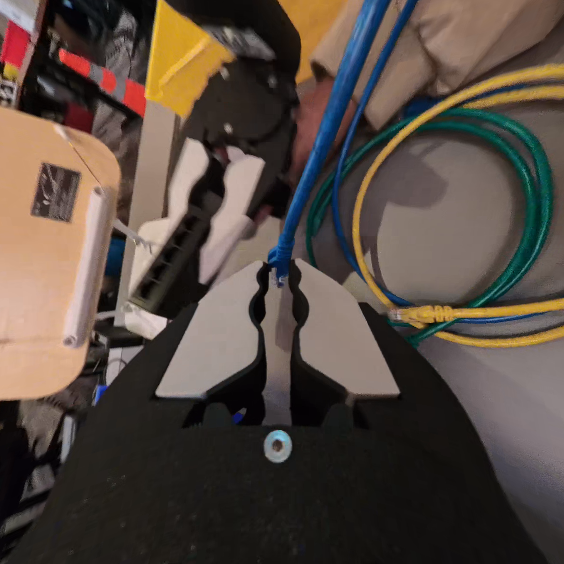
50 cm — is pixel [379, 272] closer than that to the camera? yes
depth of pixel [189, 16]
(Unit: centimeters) The depth is 13.0 cm.
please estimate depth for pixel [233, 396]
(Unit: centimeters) The camera is 6.7 cm from pixel [233, 396].
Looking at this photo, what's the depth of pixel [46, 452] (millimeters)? Maybe 2131 mm.
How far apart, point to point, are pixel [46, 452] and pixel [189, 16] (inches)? ~131.2 in
